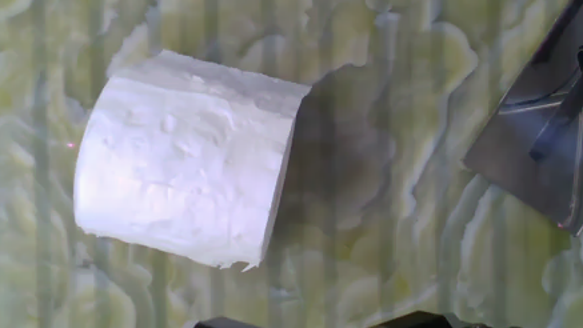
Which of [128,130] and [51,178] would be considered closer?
[128,130]

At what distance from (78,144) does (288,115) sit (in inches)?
6.81

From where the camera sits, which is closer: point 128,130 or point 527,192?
point 128,130

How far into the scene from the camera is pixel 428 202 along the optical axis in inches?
16.63

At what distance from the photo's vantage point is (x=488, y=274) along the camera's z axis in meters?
0.421

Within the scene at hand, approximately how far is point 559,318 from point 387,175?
0.158m

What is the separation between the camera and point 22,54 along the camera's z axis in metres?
0.435

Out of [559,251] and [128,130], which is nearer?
[128,130]

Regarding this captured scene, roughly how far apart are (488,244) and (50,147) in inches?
12.45

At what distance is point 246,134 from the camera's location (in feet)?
1.104

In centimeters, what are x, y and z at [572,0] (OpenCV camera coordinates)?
(19.8, -11.5, 41.3)

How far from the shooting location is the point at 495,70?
0.418 metres

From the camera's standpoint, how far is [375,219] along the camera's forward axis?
1.393 feet

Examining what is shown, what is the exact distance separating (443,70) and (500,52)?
42 mm

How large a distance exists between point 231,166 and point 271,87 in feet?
0.243

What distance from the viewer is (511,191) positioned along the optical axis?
41.7 cm

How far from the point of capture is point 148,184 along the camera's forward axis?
332 millimetres

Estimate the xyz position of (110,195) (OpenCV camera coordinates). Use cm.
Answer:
(-9.8, 1.7, 33.7)

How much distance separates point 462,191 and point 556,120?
8.3cm

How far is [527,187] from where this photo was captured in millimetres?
416

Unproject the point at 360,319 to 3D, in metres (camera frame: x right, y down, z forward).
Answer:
(0.049, 0.110, 0.427)
